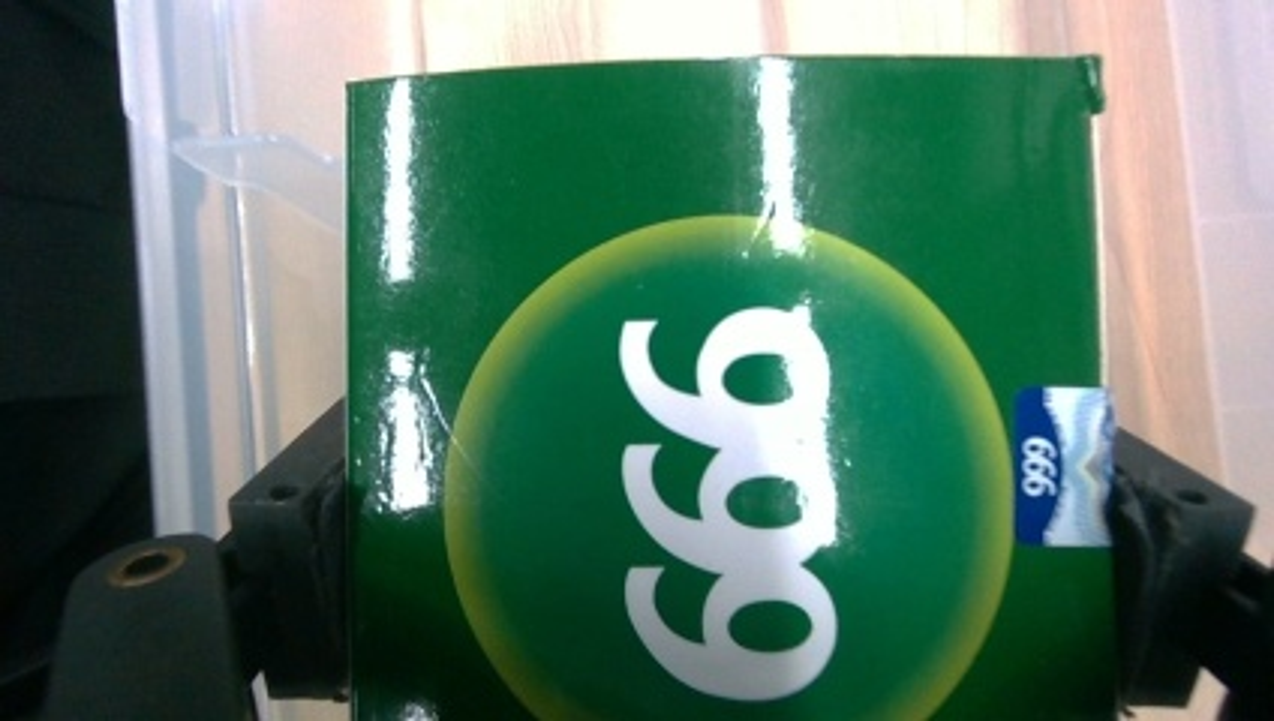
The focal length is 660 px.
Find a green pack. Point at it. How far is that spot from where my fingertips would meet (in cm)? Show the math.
Where the fingertips would meet: at (687, 398), depth: about 11.2 cm
Green pack: at (731, 410), depth: about 6.6 cm
Forward = object depth - fingertip depth = 6.6 - 11.2 = -4.6 cm
Right of the fingertips: about 0.1 cm
Down from the fingertips: about -0.1 cm
Straight-line distance = sqrt(forward^2 + right^2 + down^2) = sqrt((-4.6)^2 + 0.1^2 + (-0.1)^2) = 4.6 cm
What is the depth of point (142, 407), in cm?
20.9
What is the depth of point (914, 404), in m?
0.066
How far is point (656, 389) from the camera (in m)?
0.067
